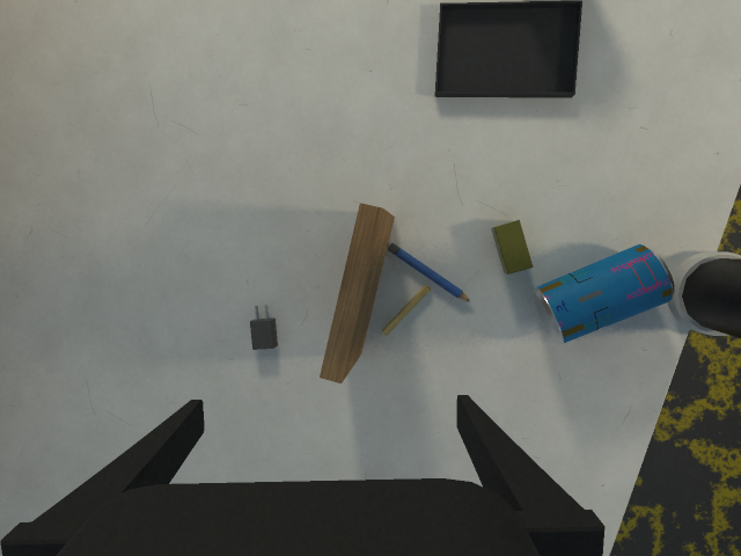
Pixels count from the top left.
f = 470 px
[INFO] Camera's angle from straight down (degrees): 9
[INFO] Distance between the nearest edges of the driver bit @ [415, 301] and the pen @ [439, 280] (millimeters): 8
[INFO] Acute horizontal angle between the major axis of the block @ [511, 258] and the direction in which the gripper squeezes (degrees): 74
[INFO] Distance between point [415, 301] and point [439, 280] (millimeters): 38
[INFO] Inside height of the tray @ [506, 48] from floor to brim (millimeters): 11
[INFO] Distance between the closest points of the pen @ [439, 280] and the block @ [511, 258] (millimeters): 49
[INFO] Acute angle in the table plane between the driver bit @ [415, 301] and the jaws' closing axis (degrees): 46
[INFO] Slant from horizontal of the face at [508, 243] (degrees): 0
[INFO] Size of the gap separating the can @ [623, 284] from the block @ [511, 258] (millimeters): 21
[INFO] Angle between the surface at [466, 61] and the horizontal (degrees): 0
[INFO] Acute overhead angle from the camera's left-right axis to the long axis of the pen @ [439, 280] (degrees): 34
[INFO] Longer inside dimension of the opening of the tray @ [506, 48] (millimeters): 147
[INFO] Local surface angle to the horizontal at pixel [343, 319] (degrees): 0
